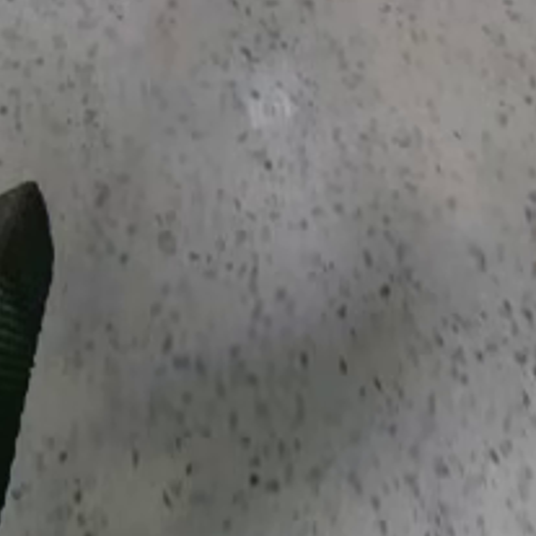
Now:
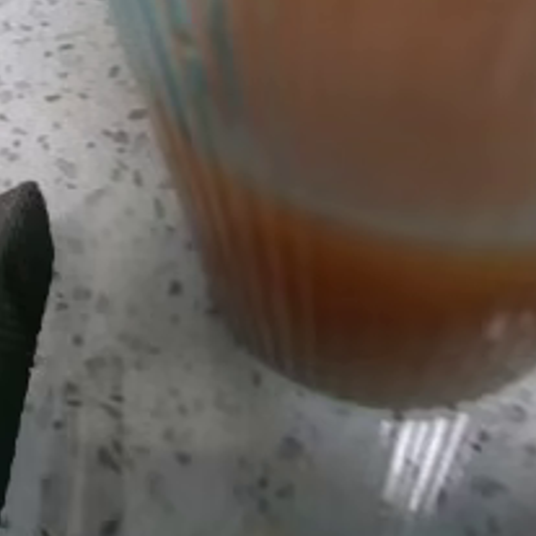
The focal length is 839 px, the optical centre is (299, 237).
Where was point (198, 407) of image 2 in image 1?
out of view
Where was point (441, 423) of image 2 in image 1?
out of view
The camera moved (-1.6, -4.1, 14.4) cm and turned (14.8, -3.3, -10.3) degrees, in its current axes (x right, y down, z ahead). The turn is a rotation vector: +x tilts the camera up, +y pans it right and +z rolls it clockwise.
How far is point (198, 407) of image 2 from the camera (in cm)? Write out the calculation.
Match in image 1: out of view, so can't triangulate
Depth ~ 13.4 cm
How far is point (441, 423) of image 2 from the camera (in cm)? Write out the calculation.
Match in image 1: out of view, so can't triangulate
Depth ~ 13.2 cm
